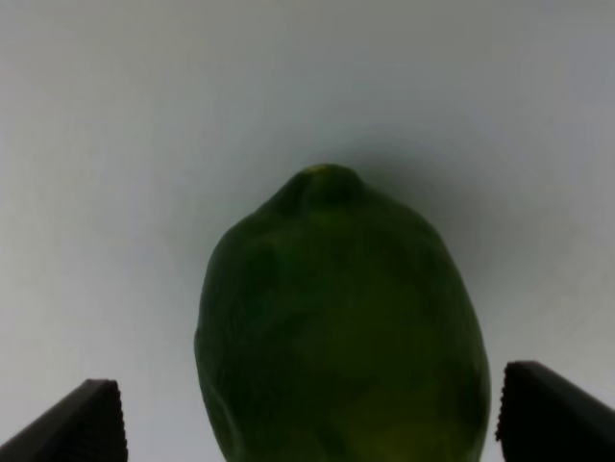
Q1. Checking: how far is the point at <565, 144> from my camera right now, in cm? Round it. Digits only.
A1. 15

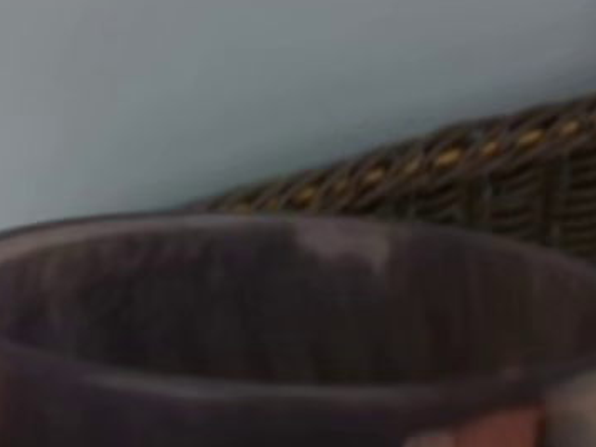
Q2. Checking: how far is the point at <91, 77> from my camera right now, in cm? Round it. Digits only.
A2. 35

